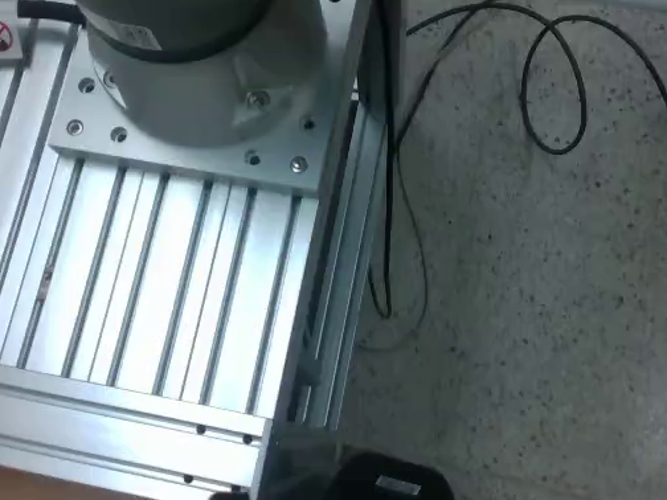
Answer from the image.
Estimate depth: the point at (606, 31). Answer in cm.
135.7
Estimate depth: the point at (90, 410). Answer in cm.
50.1
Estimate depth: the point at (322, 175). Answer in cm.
51.2
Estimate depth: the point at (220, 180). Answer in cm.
53.0
